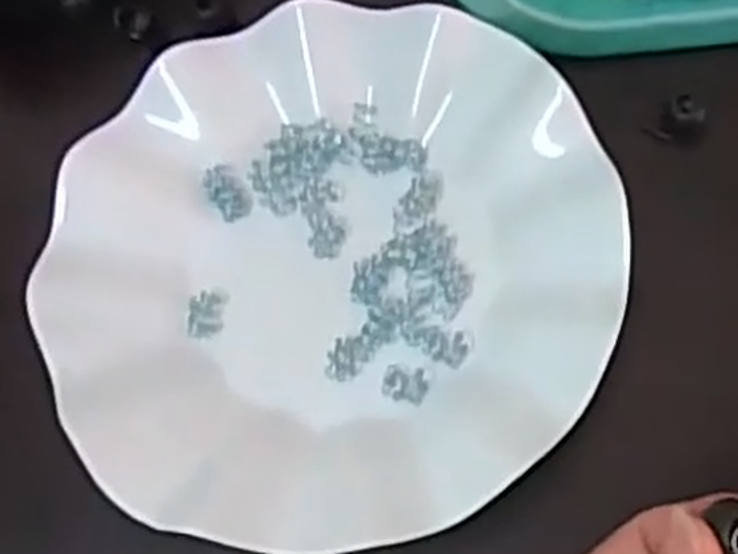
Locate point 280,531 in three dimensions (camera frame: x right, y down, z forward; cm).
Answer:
(-2.5, 7.5, 30.8)

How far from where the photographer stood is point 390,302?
1.118 feet

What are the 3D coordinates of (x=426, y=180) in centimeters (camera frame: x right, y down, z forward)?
(2.1, -3.3, 35.5)

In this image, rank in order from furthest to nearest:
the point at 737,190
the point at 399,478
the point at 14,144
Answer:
the point at 14,144, the point at 737,190, the point at 399,478

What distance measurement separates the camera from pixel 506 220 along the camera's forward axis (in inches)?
13.66

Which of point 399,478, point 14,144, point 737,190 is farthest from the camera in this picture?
point 14,144

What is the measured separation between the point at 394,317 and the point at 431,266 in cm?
2.1

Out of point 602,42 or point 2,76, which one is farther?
point 2,76

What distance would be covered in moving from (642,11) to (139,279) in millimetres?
198

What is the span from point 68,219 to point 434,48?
135 millimetres

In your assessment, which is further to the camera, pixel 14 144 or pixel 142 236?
pixel 14 144

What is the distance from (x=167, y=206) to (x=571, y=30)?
0.152 metres

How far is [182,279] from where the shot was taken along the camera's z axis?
356 millimetres

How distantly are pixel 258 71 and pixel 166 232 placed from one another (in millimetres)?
66

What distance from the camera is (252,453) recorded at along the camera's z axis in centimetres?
32.5

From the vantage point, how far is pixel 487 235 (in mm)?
348

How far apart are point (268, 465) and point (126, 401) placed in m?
0.050

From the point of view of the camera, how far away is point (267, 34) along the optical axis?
374mm

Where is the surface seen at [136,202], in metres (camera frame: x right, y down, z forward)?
(-0.076, -0.025, 0.363)

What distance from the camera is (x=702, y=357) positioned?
1.119ft

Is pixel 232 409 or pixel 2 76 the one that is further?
pixel 2 76

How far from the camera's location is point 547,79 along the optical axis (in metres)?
0.344

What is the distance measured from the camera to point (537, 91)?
1.134ft
